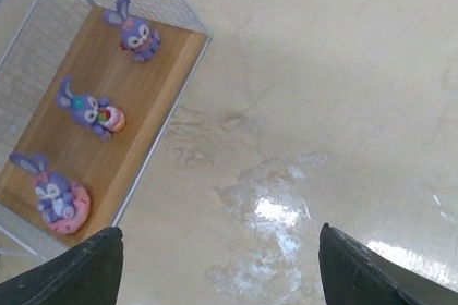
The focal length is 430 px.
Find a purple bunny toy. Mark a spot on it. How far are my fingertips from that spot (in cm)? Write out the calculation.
Where the fingertips would meet: pixel (218, 235), depth ~ 14.9 cm
Purple bunny toy: pixel (140, 40), depth ~ 48.4 cm
Ahead = object depth - fingertip depth = 48.4 - 14.9 = 33.5 cm
Right of the fingertips ~ -9.2 cm
Down from the fingertips ~ -18.0 cm
Straight-line distance = sqrt(ahead**2 + right**2 + down**2) = sqrt(33.5**2 + (-9.2)**2 + (-18.0)**2) = 39.1 cm
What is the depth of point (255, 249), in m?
0.421
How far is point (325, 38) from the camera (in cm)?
45.5
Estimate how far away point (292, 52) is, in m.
0.464
